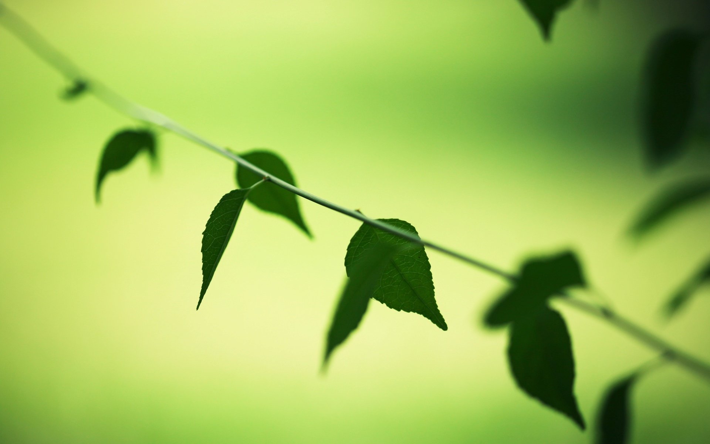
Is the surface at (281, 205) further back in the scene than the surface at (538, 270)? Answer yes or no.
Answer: yes
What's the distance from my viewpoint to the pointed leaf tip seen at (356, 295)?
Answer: It's about 8.5 inches away.
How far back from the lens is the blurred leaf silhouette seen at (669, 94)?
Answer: Looks like 8.4 inches.
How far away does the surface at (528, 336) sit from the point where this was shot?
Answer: 10.7 inches from the camera.
